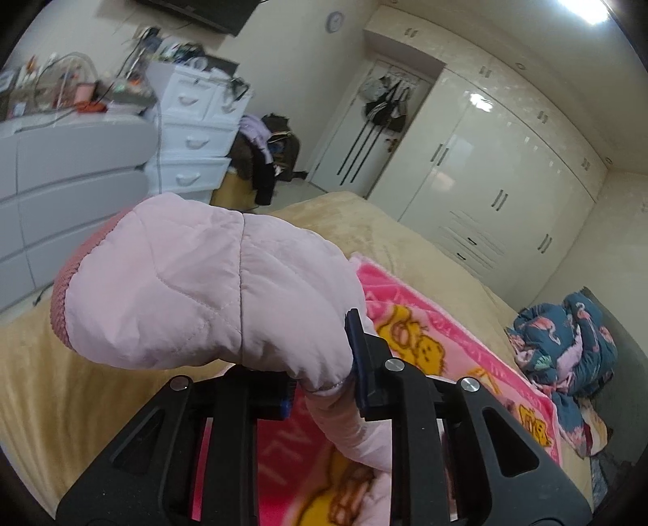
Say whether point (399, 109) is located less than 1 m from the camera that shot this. nope
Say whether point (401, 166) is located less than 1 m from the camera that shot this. nope
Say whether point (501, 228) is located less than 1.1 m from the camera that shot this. nope
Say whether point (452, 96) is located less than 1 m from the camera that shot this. nope
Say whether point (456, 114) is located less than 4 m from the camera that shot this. yep
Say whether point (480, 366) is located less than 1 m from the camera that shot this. yep
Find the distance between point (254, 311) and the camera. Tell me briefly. Maybe 0.07 m.
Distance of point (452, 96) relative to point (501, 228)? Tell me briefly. 1.48 m
